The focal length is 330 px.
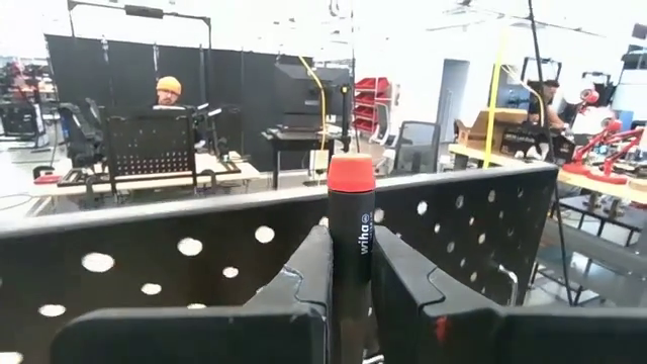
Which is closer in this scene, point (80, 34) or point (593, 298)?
point (593, 298)

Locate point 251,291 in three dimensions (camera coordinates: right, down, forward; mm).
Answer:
(-28, 40, 123)

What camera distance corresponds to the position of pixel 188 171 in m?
2.057

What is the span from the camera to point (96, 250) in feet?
0.308

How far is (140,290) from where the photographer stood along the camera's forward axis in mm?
103

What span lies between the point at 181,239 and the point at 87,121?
242.4cm

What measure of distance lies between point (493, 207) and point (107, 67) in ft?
14.181

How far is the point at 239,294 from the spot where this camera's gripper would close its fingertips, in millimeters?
49

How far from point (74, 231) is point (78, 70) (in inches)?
170.18

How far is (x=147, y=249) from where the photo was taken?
0.330 feet

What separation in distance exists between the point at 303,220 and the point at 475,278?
0.408 ft

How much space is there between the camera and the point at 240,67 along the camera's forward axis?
360.2cm

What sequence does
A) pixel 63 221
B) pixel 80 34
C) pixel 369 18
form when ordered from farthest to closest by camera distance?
pixel 369 18
pixel 80 34
pixel 63 221

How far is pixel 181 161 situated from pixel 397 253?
2.146m

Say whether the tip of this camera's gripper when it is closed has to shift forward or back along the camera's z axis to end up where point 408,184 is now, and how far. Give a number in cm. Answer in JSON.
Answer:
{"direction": "forward", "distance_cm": 3.5}

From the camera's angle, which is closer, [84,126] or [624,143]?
[624,143]

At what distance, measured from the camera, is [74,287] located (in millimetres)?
94

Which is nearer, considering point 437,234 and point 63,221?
point 63,221

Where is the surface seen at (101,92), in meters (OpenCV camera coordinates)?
(-2.444, -1.011, 3.526)

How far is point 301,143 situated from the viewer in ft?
8.639

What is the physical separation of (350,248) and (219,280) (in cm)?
5.1

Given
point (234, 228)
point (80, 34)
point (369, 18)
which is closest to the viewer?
point (234, 228)

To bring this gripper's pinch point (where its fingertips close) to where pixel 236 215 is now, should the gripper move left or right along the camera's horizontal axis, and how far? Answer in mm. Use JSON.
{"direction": "left", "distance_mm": 41}

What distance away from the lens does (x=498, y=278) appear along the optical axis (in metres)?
0.202

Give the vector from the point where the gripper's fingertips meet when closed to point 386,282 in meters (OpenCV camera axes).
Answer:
(0.005, 0.005, -0.029)

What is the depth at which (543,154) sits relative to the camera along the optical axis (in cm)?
188.0

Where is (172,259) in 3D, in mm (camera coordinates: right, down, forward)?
(-50, 24, 105)
